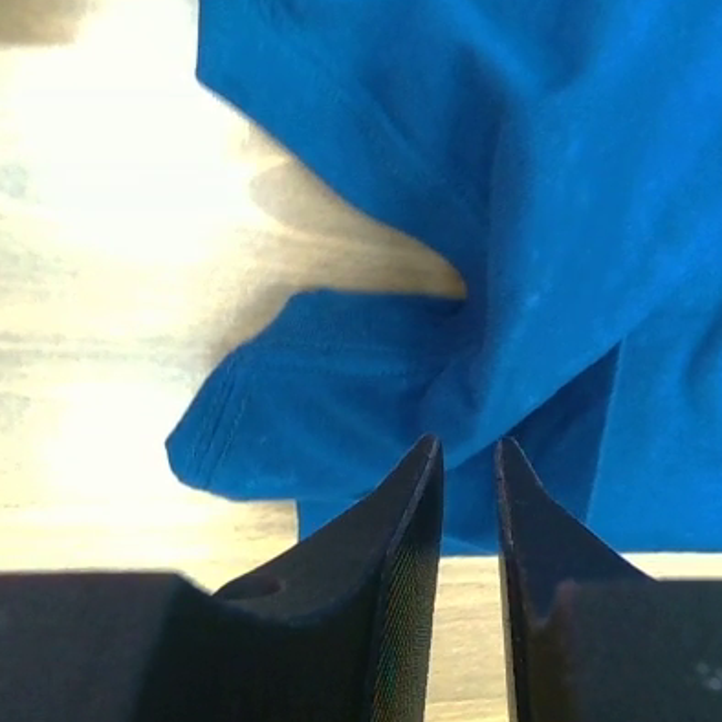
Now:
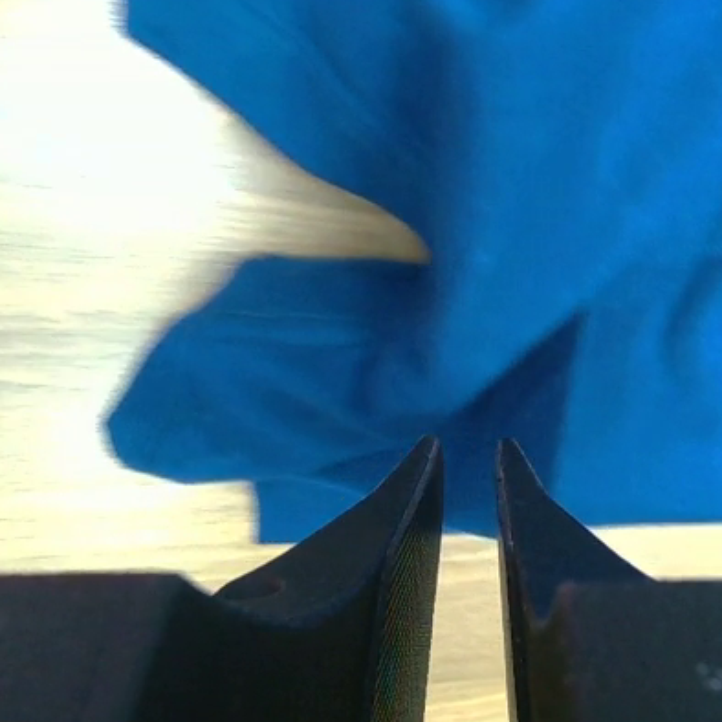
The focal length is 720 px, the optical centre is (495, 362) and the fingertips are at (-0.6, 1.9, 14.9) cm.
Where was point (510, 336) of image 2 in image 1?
[549, 371]
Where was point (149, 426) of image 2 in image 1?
[205, 446]
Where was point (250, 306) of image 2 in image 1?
[302, 335]
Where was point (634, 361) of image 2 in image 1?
[658, 396]
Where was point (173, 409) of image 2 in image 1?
[228, 431]
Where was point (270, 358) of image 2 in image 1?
[322, 384]
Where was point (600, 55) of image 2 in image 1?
[637, 113]
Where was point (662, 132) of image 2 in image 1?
[692, 184]
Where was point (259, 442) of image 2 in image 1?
[312, 464]
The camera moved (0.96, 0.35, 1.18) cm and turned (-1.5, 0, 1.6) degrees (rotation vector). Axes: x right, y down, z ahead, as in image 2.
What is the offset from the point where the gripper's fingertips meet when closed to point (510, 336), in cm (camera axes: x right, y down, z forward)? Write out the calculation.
Same point in image 1: (549, 371)
Lens distortion: small
Without the rotation = (549, 371) rotated by (1.5, 0, -1.6) degrees = (549, 351)
Shift in x = 549 - 510 = 39 px
Pixels from centre = 549 - 495 = 54 px
Depth = (focal length · move right - pixels from centre · move ahead) / shift = (720 · 0.96 - 54 · 1.18) / 39 = (691.2 - 63.72) / 39 = 627.48 / 39 = 16.1 cm
Right of the camera = (x - centre x) · depth / focal length = (510 - 495) · 16.1 / 720 = 0.3 cm
Down from the camera = (y - centre y) · depth / focal length = (336 - 362) · 16.1 / 720 = -0.6 cm
Offset = (right, down, depth) - fingertips = (0.3, -0.6, 16.1) - (-0.6, 1.9, 14.9) = (0.9, -2.5, 1.2) cm
Is that point where the fingertips would close? no
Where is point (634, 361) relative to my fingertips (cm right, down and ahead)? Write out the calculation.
Same point in image 1: (658, 396)
Lens distortion: small
Without the rotation = (658, 396) rotated by (1.5, 0, -1.6) degrees = (658, 373)
Shift in x = 658 - 634 = 24 px
Pixels from centre = 658 - 495 = 163 px
Depth = (focal length · move right - pixels from centre · move ahead) / shift = (720 · 0.96 - 163 · 1.18) / 24 = (691.2 - 192.34) / 24 = 498.86 / 24 = 20.8 cm
Right of the camera = (x - centre x) · depth / focal length = (634 - 495) · 20.8 / 720 = 4.0 cm
Down from the camera = (y - centre y) · depth / focal length = (361 - 362) · 20.8 / 720 = 0.0 cm
Offset = (right, down, depth) - fingertips = (4.0, 0.0, 20.8) - (-0.6, 1.9, 14.9) = (4.6, -1.9, 5.9) cm
Is that point where the fingertips would close? no
